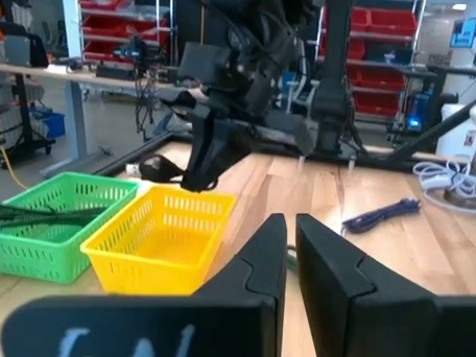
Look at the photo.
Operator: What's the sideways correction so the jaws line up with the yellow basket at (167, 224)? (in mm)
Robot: left: 135
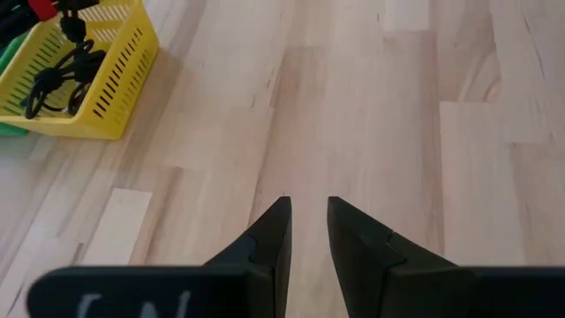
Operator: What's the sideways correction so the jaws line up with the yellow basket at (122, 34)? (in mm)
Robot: left: 160
